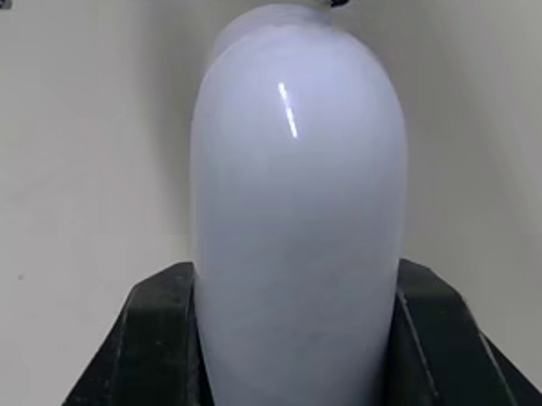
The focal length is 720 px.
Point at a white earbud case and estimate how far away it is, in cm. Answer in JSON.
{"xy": [299, 243], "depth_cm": 6.6}
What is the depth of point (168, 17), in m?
0.23
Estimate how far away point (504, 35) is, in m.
0.23
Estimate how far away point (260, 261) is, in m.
0.07
